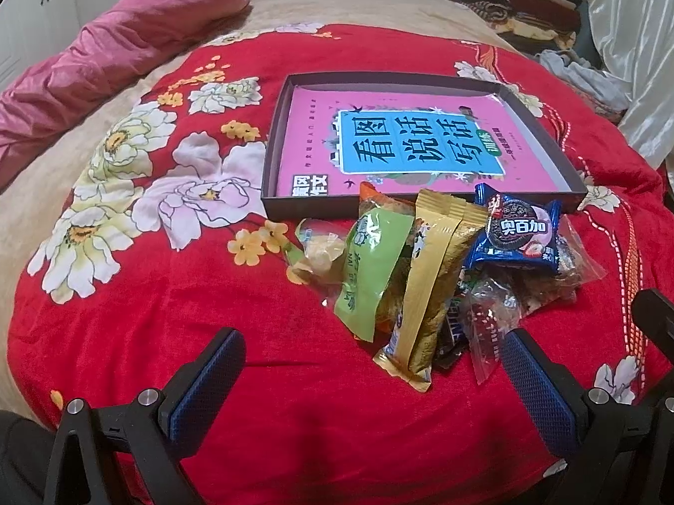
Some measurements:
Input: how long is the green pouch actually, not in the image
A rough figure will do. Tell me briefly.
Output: around 0.08 metres
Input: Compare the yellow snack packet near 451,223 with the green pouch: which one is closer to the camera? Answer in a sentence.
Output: It looks like the yellow snack packet is nearer.
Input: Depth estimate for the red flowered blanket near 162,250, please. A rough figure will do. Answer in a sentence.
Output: The camera is 0.21 metres from the red flowered blanket.
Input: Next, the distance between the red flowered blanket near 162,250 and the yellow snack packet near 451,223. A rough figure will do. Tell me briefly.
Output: ~0.22 metres
